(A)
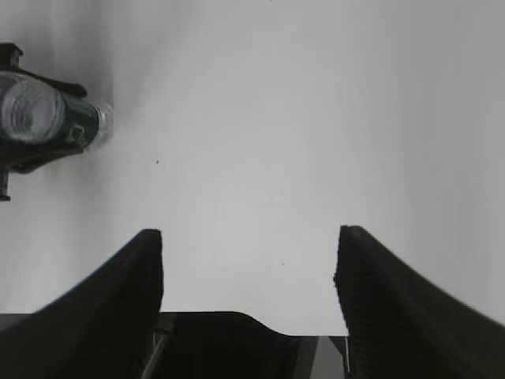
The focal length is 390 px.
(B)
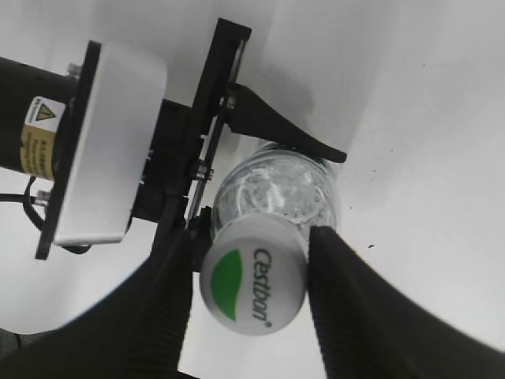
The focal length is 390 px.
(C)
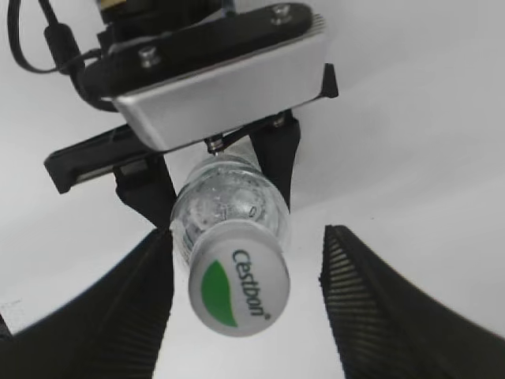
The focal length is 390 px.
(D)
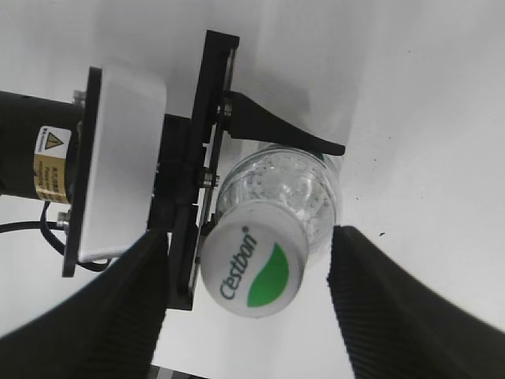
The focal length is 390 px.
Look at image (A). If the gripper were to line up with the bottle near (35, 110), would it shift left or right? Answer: Easy: left.
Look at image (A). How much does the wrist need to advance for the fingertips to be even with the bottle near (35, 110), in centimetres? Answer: 22.2 centimeters ahead.
